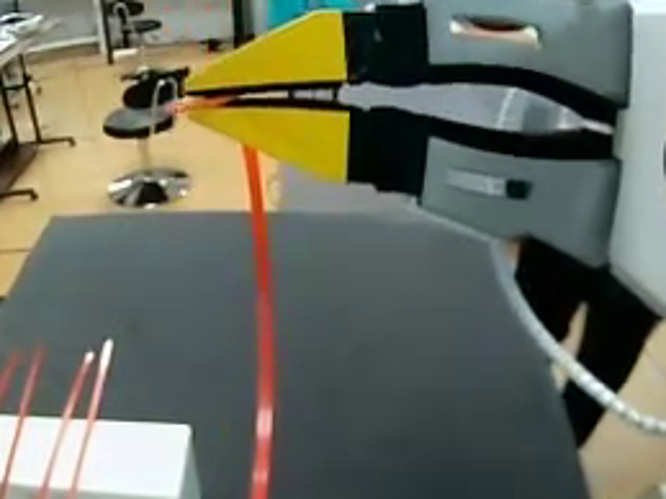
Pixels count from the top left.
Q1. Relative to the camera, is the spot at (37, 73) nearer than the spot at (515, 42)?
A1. no

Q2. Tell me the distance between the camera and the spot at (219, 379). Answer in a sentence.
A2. The depth is 0.55m.

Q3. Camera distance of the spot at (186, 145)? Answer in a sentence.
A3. It's roughly 2.92m from the lens.

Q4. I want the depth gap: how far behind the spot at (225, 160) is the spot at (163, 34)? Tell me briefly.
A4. 1.64m more distance.

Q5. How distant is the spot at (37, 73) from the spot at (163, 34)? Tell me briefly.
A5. 1.15m or so.

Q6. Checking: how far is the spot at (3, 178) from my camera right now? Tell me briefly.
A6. 2.52m or so.

